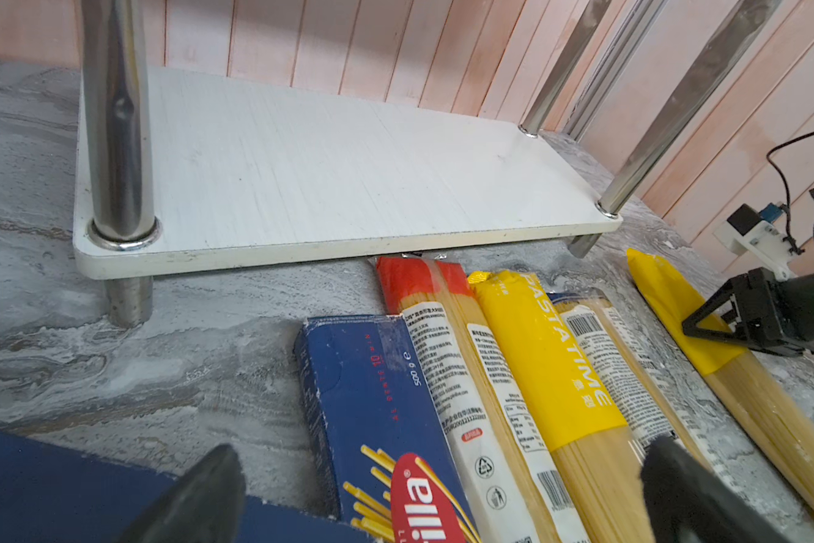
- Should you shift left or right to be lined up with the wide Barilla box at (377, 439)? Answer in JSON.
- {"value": "left"}
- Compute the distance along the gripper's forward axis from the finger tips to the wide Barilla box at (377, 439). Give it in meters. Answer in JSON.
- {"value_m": 0.086}
